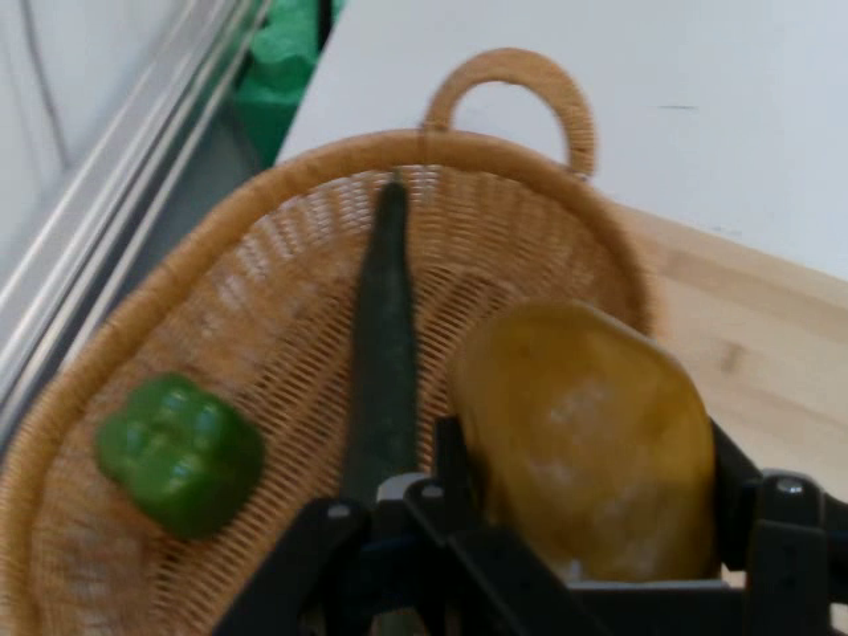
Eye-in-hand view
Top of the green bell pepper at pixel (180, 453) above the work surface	8 cm
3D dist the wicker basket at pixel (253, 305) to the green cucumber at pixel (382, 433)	16 cm
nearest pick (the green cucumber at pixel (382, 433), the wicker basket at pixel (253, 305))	the green cucumber
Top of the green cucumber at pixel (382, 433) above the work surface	8 cm
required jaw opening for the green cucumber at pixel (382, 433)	3 cm
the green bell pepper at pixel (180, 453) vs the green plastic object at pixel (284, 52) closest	the green bell pepper
